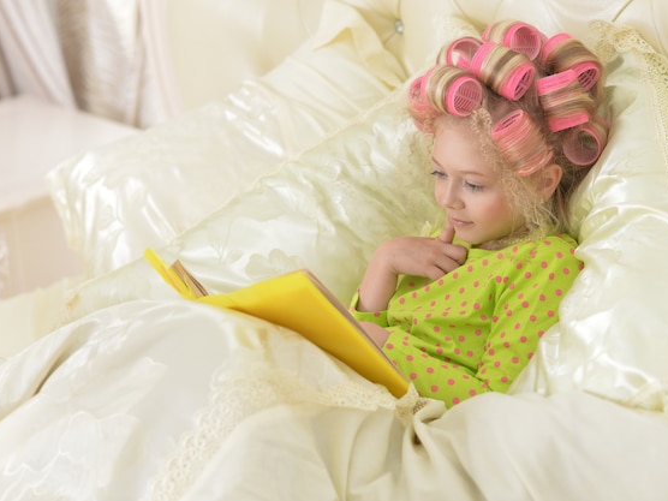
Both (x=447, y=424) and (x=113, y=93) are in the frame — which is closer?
(x=447, y=424)

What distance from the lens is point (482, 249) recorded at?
4.82 feet

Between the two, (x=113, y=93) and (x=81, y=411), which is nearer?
(x=81, y=411)

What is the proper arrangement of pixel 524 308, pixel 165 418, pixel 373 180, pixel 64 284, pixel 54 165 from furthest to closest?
pixel 54 165 > pixel 64 284 > pixel 373 180 > pixel 524 308 > pixel 165 418

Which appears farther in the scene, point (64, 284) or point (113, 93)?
point (113, 93)

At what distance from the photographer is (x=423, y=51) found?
1775 mm

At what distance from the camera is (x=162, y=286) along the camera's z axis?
63.9 inches

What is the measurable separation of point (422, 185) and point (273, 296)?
0.58 m

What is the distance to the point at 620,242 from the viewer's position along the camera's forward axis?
124cm

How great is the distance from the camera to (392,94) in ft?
5.72

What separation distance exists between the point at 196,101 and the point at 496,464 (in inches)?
61.8

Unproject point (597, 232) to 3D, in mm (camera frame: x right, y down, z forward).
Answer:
(336, -23, 1288)

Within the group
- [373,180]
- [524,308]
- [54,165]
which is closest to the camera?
[524,308]

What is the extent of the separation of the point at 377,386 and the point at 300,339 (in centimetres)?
11

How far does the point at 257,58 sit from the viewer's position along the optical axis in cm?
221

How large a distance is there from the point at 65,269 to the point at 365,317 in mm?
1243

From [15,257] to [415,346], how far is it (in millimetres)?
1332

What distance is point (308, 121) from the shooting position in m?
1.82

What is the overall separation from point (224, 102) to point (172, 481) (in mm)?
1024

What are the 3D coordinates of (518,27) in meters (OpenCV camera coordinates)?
(0.25, -0.31, 1.40)

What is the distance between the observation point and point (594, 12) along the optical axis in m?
1.49

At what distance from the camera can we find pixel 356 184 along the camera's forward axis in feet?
5.48

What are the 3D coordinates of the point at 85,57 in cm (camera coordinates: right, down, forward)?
(-71, -56, 293)
